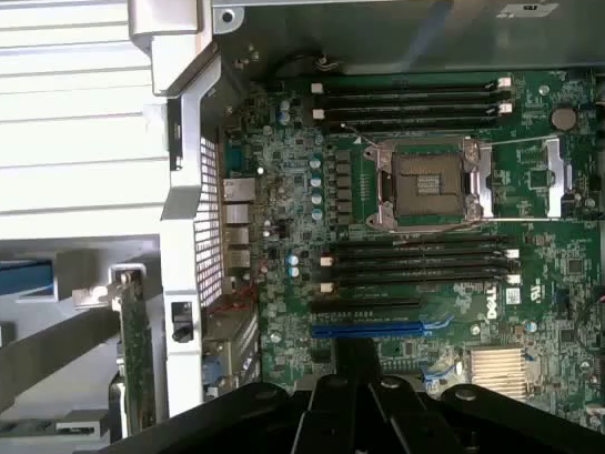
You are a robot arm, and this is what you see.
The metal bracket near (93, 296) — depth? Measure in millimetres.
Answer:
260 millimetres
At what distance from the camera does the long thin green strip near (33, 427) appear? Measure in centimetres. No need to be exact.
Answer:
38 centimetres
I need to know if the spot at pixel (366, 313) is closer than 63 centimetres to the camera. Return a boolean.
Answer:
True
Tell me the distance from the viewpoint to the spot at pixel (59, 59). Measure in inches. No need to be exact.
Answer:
15 inches
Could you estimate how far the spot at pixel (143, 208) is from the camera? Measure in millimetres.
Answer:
386 millimetres
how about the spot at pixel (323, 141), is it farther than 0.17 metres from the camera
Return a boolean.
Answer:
True
